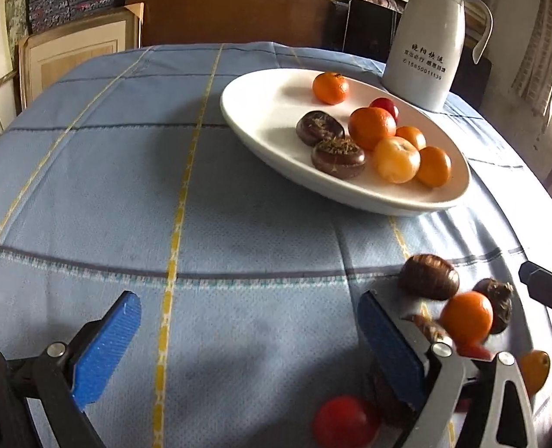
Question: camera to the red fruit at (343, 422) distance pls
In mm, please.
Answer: The red fruit at (343, 422) has a depth from the camera of 89 mm.

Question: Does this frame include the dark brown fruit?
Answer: Yes

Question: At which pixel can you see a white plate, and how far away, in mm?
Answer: (252, 116), 245 mm

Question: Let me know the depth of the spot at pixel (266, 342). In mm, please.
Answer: Measured from the camera, the spot at pixel (266, 342) is 126 mm away.

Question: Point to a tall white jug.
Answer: (425, 51)

